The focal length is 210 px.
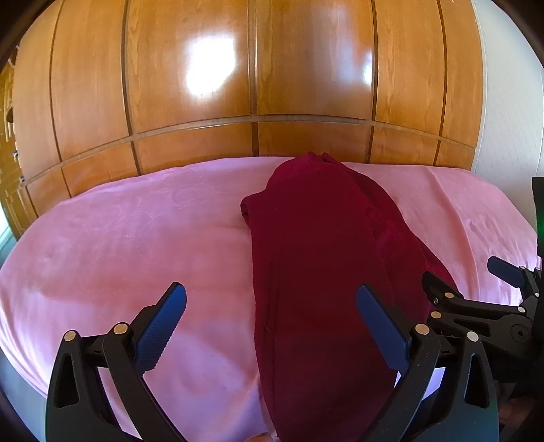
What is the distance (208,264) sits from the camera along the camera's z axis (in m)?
0.249

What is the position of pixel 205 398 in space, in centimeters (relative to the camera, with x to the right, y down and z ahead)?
(-5.4, 14.0, 11.7)

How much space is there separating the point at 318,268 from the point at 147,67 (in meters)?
0.669

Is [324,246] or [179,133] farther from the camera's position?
[179,133]

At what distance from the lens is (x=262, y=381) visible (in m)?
0.127

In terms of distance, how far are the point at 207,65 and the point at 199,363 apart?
63.9cm

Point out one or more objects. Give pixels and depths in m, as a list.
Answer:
- dark red garment (323, 258): 0.198 m
- pink bedcover (136, 238): 0.294 m

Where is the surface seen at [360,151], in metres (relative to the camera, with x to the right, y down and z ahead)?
(0.292, -0.246, 0.625)

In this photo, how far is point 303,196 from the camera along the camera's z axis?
0.902 ft

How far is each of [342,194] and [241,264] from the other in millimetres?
155

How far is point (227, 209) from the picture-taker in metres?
0.355

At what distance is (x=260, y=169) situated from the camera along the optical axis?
0.521 metres

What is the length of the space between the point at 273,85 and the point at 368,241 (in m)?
0.511

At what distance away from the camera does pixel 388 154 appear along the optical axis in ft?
2.082

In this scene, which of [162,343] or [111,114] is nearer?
[162,343]

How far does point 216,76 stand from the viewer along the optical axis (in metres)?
0.454

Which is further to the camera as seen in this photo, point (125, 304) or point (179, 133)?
point (179, 133)

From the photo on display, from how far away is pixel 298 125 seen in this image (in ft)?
1.851
